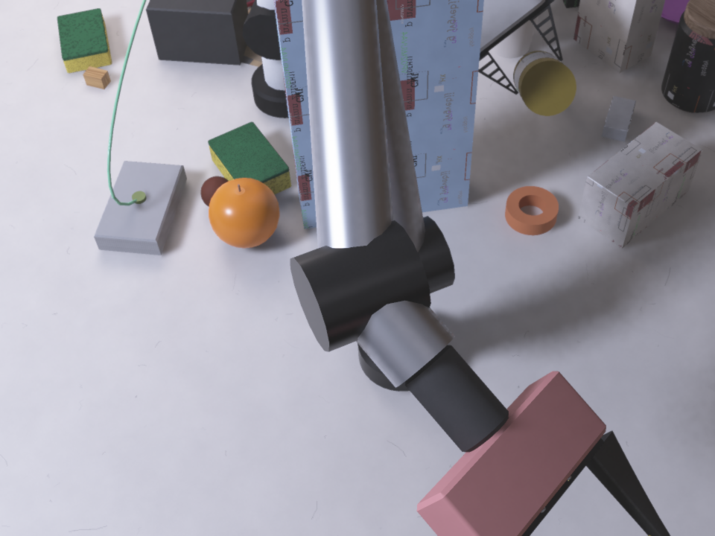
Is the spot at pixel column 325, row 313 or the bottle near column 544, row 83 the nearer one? That's the spot at pixel column 325, row 313.
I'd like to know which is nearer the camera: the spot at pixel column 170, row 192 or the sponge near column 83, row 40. the spot at pixel column 170, row 192
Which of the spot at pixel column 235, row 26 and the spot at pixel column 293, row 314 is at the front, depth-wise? Looks like the spot at pixel column 293, row 314.
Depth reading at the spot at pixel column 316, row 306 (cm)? Estimated at 63.6 cm.
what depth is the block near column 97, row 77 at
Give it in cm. 129.0 cm or so.
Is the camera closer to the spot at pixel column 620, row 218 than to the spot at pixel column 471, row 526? no
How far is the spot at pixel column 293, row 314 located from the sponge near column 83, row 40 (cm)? Somewhere around 54.3 cm.
